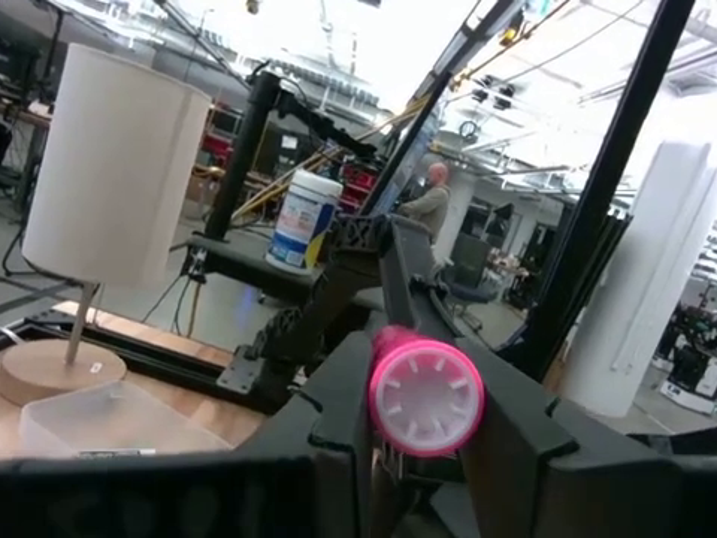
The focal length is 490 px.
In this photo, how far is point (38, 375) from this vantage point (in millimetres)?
577

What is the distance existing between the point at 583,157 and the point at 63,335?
5007mm

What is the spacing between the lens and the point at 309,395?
0.074 meters

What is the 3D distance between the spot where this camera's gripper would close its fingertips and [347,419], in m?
0.043

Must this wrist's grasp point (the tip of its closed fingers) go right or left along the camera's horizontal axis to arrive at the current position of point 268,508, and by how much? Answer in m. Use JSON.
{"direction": "left", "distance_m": 0.021}

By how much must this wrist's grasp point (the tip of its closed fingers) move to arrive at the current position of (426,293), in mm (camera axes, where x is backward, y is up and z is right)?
(-261, 1, 39)

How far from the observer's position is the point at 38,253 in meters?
0.540

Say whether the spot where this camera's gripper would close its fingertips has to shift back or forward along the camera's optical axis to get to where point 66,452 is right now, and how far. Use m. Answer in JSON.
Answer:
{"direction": "forward", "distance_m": 0.339}

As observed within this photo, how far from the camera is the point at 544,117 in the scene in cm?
482.7

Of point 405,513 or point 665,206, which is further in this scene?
point 665,206

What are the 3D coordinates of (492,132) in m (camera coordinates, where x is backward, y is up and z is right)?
(-5.063, 1.443, 1.416)

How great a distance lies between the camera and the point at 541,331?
2.337ft

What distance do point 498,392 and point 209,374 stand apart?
0.746 metres

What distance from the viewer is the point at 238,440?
2.102 feet

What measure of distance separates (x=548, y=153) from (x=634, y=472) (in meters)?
5.341

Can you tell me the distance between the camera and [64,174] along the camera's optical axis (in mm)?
520

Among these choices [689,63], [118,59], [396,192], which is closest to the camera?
[118,59]

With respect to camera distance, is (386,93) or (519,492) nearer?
(519,492)

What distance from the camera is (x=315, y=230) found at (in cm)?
104.2

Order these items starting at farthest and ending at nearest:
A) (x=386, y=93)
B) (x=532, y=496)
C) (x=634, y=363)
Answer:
(x=386, y=93)
(x=634, y=363)
(x=532, y=496)

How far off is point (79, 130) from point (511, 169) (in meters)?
4.911

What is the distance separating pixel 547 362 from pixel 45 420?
2.097 feet

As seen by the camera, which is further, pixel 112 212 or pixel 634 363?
pixel 634 363

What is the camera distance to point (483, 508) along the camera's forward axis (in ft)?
0.263

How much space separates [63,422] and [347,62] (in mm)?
4907

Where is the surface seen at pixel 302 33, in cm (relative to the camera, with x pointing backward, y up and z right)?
(-486.6, 235.7, -55.5)

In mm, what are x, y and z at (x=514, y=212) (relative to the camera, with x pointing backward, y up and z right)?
(-5062, 592, 1655)
